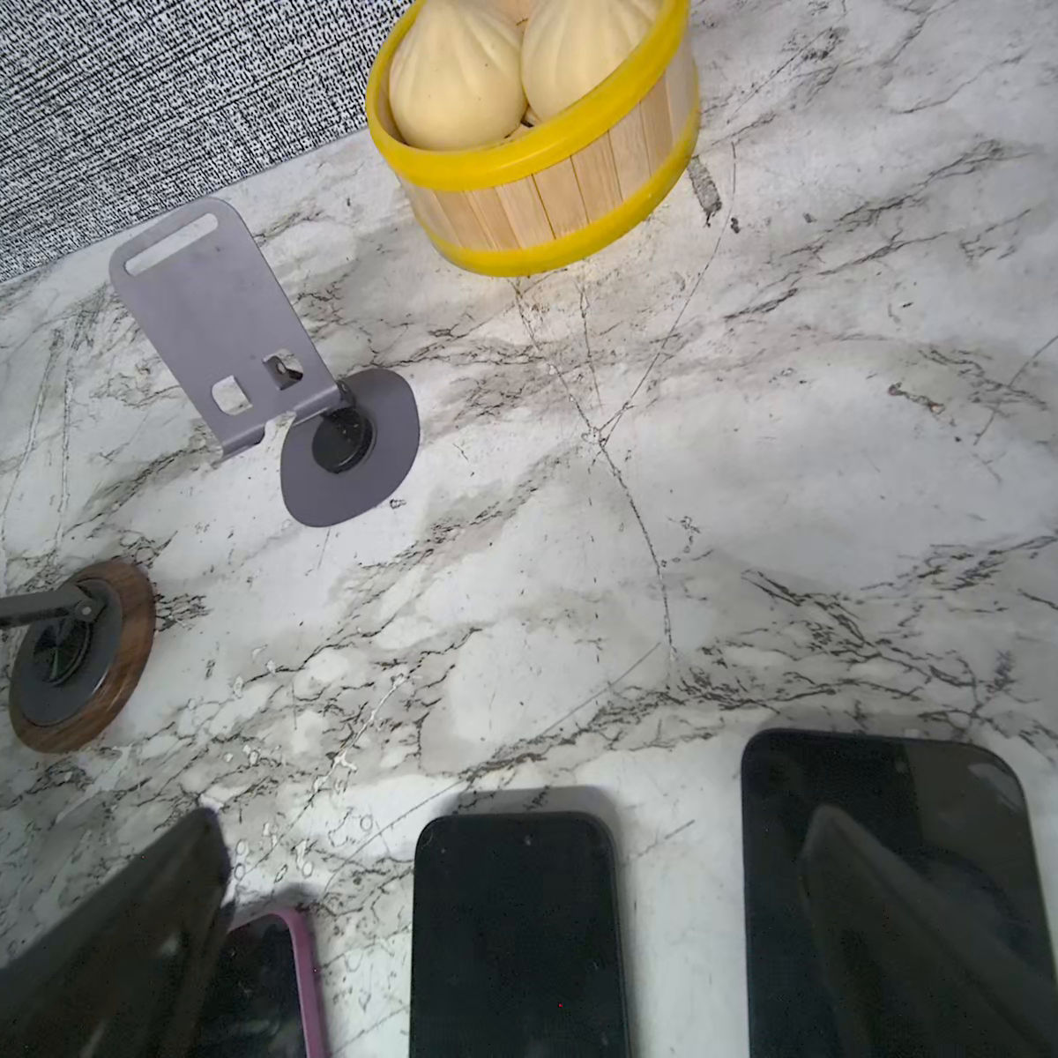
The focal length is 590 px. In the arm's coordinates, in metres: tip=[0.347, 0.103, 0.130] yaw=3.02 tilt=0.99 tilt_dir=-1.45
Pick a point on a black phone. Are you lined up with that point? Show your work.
Black phone: at (511, 934)
Going straight down, the gripper lands at: (648, 849)
Offset right in the picture ≈ -0.046 m
Offset up in the picture ≈ -0.023 m
Picture right, in the arm's axes = (cos(yaw), sin(yaw)) = (cos(3.02), sin(3.02)) = (-0.993, 0.121)
Picture up, in the arm's axes = (-sin(yaw), cos(yaw)) = (-0.121, -0.993)
Move = offset right × picture right + offset up × picture up = -0.046 × (-0.993, 0.121) + (-0.023) × (-0.121, -0.993) = (0.048, 0.017) m
New position = tip + move = (0.347, 0.103) + (0.048, 0.017) = (0.395, 0.120) m
Distance to move = √(0.048² + 0.017²) = 0.051 m
Lined up (within 0.02 m)? 0.051 ≥ 0.02, so no
